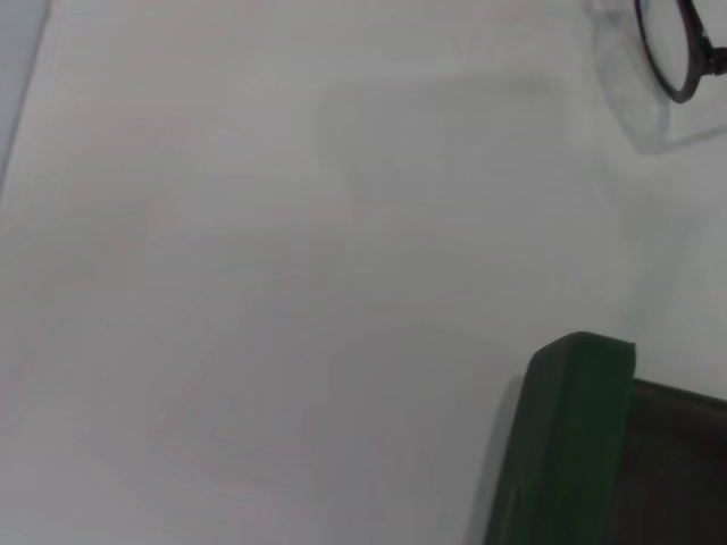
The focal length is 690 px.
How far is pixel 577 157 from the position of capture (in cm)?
42.6

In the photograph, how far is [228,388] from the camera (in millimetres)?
414

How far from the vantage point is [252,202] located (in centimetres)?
43.3

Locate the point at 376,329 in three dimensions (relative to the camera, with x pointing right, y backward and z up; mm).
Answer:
(12, -415, -33)

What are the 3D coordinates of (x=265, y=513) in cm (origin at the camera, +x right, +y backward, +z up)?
(-5.2, -40.0, -13.7)

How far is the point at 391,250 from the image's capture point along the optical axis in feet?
1.386

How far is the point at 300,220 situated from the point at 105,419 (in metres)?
0.167

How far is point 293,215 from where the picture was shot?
430 mm

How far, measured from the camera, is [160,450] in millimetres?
411

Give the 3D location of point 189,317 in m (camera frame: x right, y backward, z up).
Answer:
(-0.102, -0.424, -0.026)

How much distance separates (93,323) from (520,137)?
11.28 inches

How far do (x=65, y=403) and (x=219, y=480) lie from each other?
0.106 meters

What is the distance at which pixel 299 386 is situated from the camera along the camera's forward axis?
0.411 m

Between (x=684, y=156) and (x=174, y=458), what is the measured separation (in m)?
0.355

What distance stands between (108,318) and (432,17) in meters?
0.278

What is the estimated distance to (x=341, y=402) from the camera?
0.408 metres

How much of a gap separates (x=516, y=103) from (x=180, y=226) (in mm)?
224

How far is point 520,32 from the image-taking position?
1.454 feet
